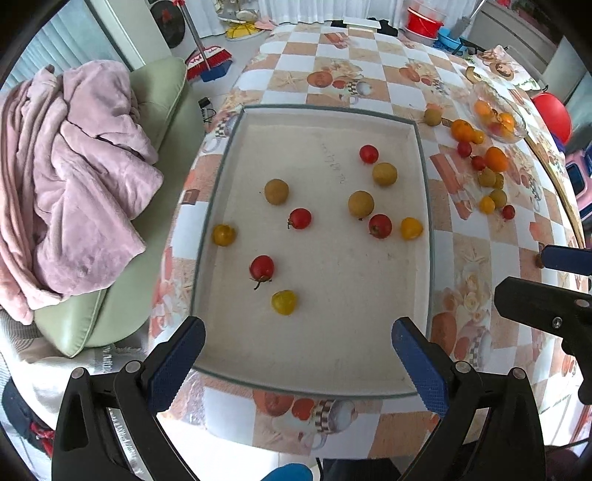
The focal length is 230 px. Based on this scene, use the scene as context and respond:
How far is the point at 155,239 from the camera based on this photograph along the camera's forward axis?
57.3 centimetres

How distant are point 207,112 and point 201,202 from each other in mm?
1154

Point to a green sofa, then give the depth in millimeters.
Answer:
(167, 96), 486 millimeters

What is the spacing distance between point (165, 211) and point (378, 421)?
0.716m

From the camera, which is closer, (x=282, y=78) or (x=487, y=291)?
(x=487, y=291)

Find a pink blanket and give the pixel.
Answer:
(70,174)

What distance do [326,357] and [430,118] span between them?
0.328 m

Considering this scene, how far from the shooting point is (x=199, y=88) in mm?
1111

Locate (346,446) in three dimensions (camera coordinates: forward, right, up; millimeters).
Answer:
(171, 50, -202)

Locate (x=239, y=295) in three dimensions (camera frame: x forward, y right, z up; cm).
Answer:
(21.3, -5.6, -4.1)

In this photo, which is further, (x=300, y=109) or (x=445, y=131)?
(x=445, y=131)

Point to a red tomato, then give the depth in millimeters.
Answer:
(262, 267), 199 millimeters

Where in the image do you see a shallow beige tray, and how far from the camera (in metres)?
(370,370), 0.189 metres

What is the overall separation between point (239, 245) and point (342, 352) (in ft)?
0.473

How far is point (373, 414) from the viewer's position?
0.585 ft

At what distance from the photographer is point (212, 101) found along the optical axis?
105.9 centimetres

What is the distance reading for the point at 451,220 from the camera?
8.57 inches

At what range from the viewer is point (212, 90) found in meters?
1.089

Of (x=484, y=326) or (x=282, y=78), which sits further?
(x=282, y=78)

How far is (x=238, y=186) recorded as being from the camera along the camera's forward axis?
0.784 feet

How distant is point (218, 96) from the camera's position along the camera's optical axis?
3.496 ft
